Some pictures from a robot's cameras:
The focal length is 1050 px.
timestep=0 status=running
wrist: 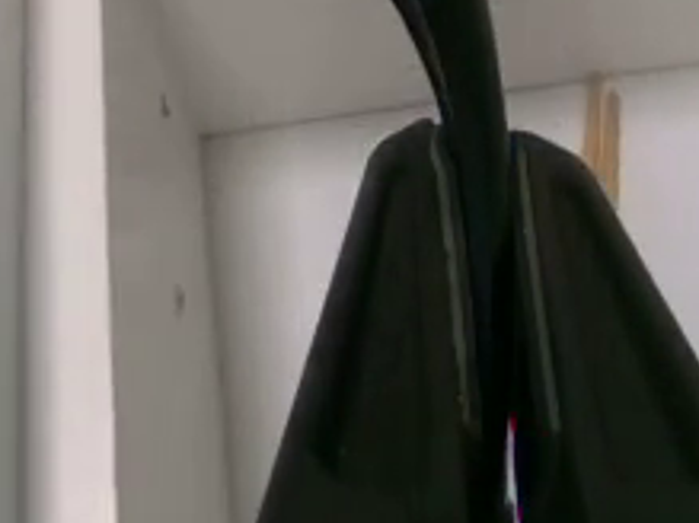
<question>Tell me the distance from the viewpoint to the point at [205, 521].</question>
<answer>around 11.0 inches</answer>
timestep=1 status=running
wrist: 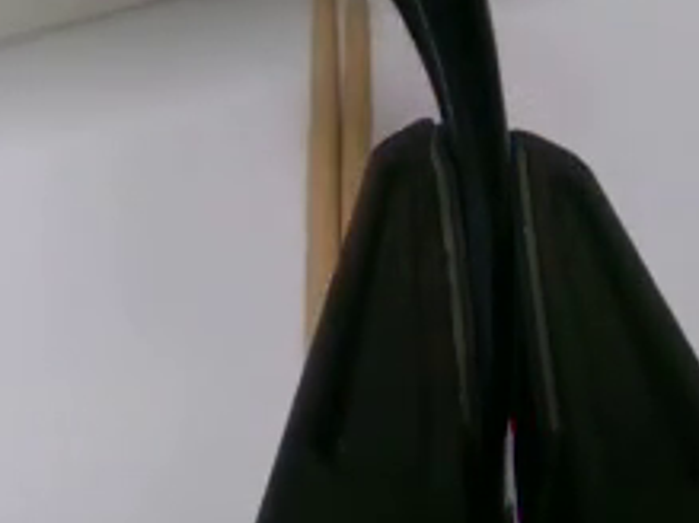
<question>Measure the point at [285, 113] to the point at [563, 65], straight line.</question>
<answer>around 2.5 inches</answer>
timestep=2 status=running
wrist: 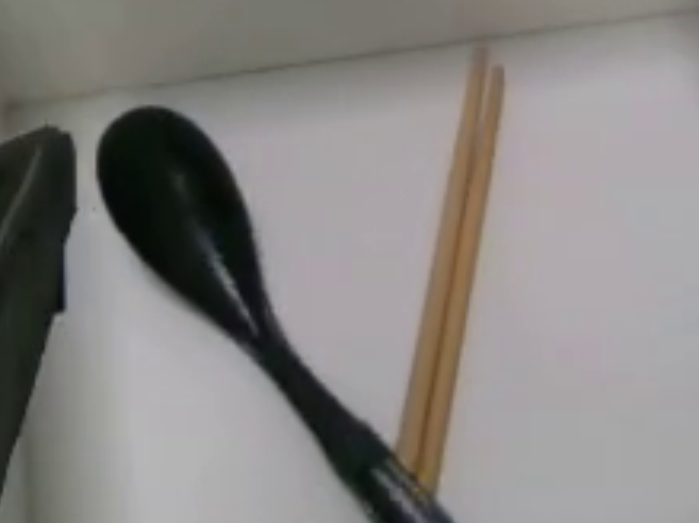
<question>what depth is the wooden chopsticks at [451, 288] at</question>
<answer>around 13.2 inches</answer>
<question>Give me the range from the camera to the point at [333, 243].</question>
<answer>around 13.5 inches</answer>
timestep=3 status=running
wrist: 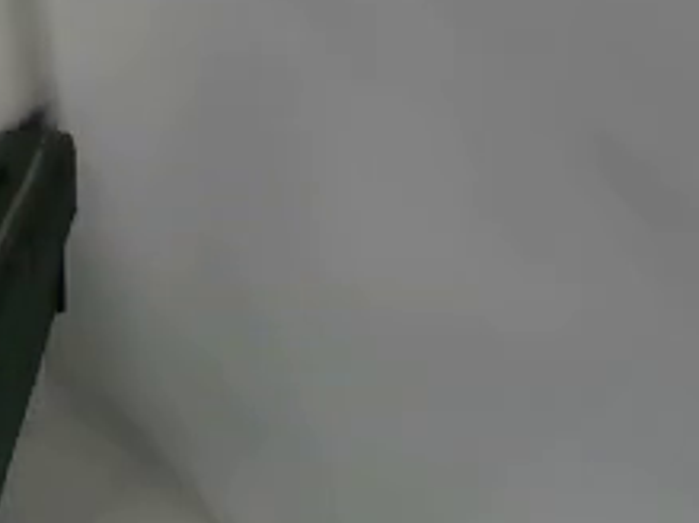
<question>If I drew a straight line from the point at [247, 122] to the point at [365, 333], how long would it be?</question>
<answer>around 3.3 inches</answer>
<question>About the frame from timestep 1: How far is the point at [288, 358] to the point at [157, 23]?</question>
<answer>around 3.2 inches</answer>
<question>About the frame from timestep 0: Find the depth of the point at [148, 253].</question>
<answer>around 10.3 inches</answer>
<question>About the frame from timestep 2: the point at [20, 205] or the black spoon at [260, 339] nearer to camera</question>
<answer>the point at [20, 205]</answer>
